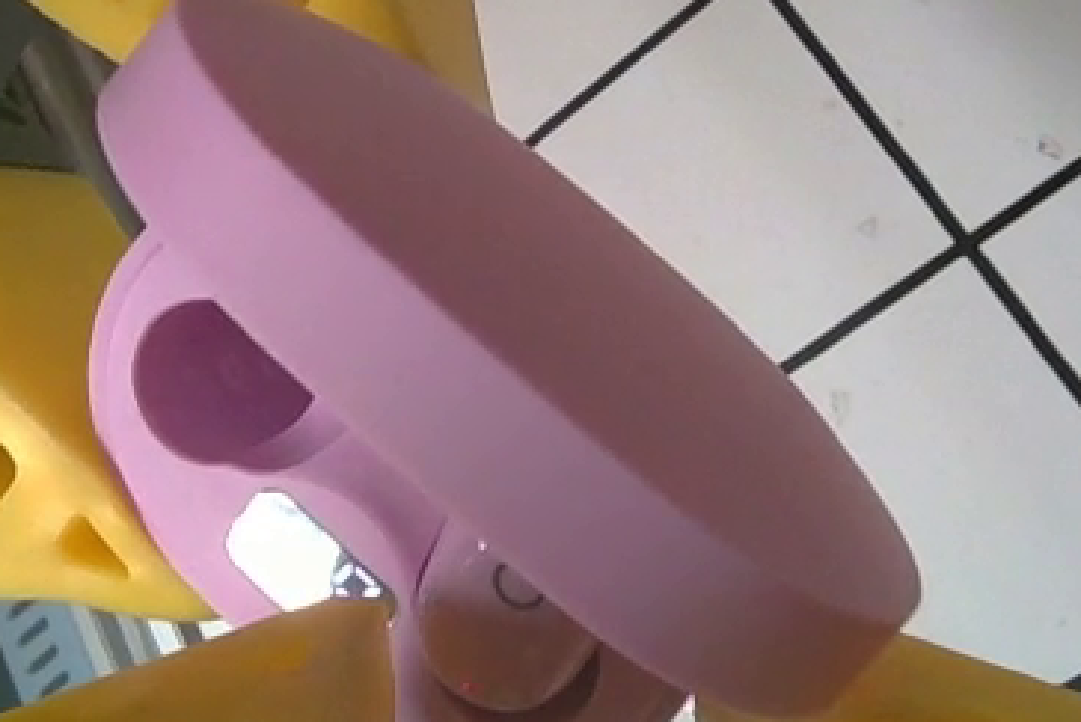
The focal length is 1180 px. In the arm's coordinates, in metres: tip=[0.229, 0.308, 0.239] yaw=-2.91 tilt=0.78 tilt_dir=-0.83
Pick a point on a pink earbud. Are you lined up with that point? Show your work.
Pink earbud: at (503, 646)
Going straight down, the gripper lands at: (544, 653)
Error right in the picture ≈ -0.003 m
Error up in the picture ≈ 0.001 m
Picture right, in the arm's axes = (cos(yaw), sin(yaw)) = (cos(-2.91), sin(-2.91)) = (-0.973, -0.230)
Picture up, in the arm's axes = (-sin(yaw), cos(yaw)) = (0.230, -0.973)
Move = error right · picture right + error up · picture up = -0.003 · (-0.973, -0.230) + 0.001 · (0.230, -0.973) = (0.003, 0.000) m
New position = tip + move = (0.229, 0.308) + (0.003, 0.000) = (0.232, 0.308) m
Length of the move = √(0.003² + 0.000²) = 0.003 m
Lined up (within 0.02 m)? 0.003 < 0.02, so yes
